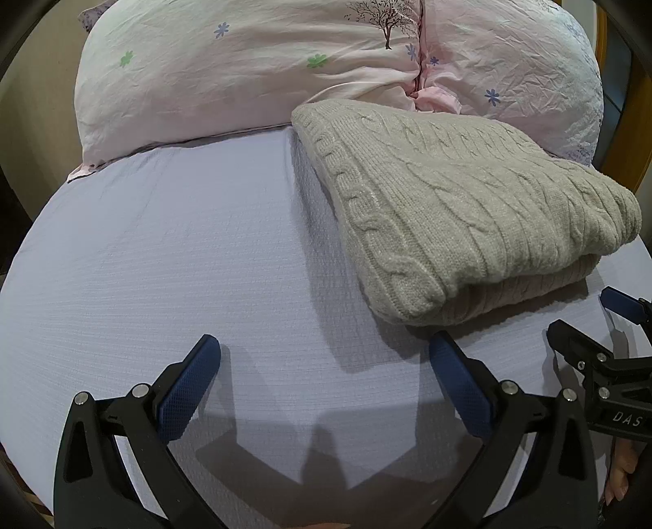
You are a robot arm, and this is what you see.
<question>Compute the depth of the surface at [295, 363] in camera coordinates.
a. 0.117 m b. 0.037 m c. 0.066 m d. 0.207 m</question>
<answer>a</answer>
<question>In this picture, how far from the camera is the surface at [250, 132]?
a. 0.414 m b. 0.095 m c. 0.155 m d. 0.253 m</question>
<answer>d</answer>
<question>Which one is closer up, the surface at [168, 421] or the surface at [315, 419]?
a. the surface at [168, 421] b. the surface at [315, 419]</question>
<answer>a</answer>
<question>How far does the camera sit from the surface at [395, 470]?
a. 0.082 m b. 0.058 m</question>
<answer>a</answer>
<question>Between the surface at [243, 467] and the surface at [219, 368], what's closest to the camera?
a. the surface at [243, 467] b. the surface at [219, 368]</question>
<answer>a</answer>
<question>So how far is the surface at [395, 470] from the surface at [295, 363]?
a. 0.116 m b. 0.047 m c. 0.073 m</question>
<answer>c</answer>
